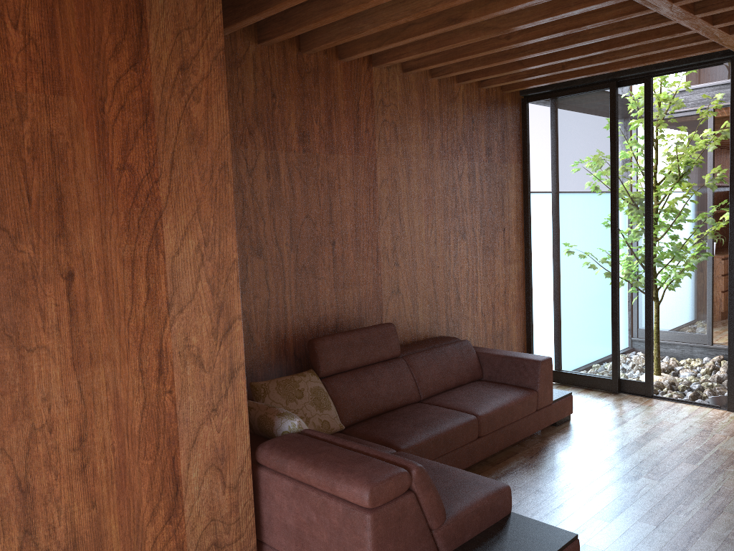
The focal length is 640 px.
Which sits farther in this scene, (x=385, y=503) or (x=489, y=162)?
(x=489, y=162)

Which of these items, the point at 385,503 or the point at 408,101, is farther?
the point at 408,101

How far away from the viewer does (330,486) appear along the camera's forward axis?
81.6 inches

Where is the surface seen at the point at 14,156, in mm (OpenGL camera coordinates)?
(-989, 335, -1733)

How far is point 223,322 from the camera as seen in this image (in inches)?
87.3

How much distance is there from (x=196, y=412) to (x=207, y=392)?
76mm

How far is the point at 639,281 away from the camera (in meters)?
4.59

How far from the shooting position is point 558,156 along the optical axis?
489 centimetres

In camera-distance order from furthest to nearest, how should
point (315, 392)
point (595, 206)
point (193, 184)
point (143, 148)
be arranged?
point (595, 206), point (315, 392), point (193, 184), point (143, 148)

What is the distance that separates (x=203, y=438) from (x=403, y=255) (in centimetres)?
220

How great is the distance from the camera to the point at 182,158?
2.09m

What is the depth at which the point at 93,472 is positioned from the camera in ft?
6.29

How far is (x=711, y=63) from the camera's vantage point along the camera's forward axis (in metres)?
4.10

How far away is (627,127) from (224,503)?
12.4 ft

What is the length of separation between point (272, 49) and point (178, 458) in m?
2.18

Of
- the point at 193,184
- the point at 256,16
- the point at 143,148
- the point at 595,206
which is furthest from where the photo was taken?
the point at 595,206

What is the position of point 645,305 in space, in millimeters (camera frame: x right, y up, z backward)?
(1923, -187, -4560)

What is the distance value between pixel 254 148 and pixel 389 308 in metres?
1.35

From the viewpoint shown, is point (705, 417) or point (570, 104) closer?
point (705, 417)

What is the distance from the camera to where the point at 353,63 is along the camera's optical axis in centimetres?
375

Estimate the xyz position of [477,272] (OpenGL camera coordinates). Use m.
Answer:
(0.74, 0.05, -4.70)

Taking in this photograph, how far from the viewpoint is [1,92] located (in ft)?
5.60

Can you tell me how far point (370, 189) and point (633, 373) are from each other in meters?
2.43
